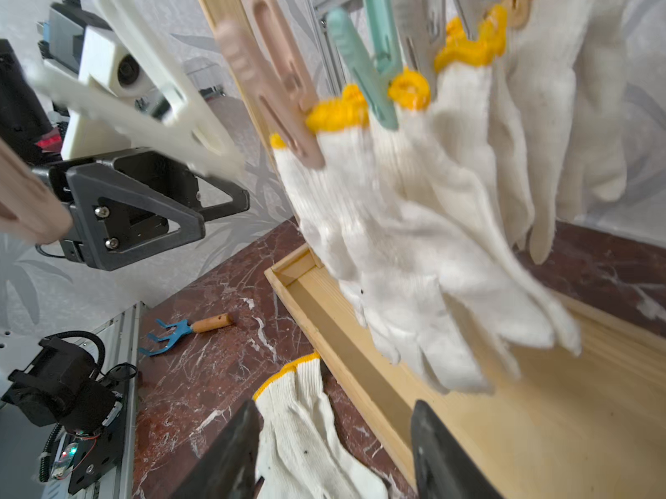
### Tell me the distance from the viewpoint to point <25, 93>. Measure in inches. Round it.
8 inches

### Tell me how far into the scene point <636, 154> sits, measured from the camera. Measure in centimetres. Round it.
37 centimetres

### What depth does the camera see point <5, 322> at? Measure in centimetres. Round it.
61 centimetres

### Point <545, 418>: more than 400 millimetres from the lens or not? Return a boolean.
false

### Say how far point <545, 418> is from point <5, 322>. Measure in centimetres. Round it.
98 centimetres

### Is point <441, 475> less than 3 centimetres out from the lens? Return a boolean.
false

